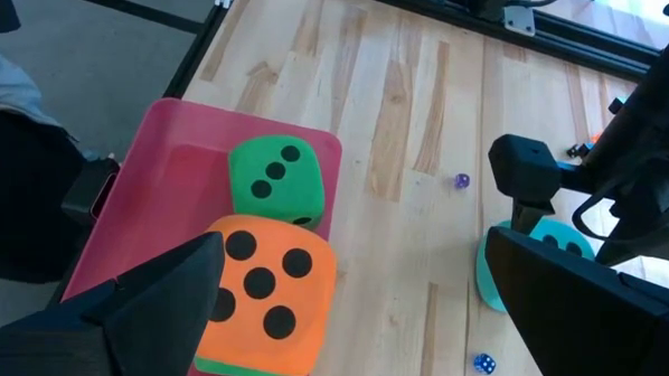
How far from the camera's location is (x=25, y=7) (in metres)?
1.381

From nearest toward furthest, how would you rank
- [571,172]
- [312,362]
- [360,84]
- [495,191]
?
[312,362], [571,172], [495,191], [360,84]

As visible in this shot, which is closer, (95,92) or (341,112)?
(341,112)

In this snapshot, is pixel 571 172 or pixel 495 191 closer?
pixel 571 172

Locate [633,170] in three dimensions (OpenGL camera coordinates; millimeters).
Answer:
(207, 12, -254)

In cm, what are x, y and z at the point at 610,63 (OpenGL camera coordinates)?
(43.6, 19.7, -57.9)

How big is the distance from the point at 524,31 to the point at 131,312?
0.648 metres

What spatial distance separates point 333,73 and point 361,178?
15.5 centimetres

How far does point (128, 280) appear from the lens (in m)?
0.073

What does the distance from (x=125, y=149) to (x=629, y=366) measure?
4.529 feet

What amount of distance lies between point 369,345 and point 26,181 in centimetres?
49.3

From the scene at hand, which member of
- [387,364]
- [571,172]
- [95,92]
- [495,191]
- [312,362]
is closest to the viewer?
[312,362]

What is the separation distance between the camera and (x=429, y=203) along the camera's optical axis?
42.5cm

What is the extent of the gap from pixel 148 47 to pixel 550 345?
1648 millimetres

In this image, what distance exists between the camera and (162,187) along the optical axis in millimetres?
370

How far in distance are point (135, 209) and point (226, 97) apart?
0.549ft

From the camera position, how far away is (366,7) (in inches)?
21.60

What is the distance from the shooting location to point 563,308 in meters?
0.079

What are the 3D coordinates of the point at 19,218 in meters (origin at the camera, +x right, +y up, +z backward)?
(-0.426, -0.042, -0.483)

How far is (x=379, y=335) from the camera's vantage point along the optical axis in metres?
0.352

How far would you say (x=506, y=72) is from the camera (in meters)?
0.546

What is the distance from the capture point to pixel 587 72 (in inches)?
22.95

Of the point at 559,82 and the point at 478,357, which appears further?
the point at 559,82
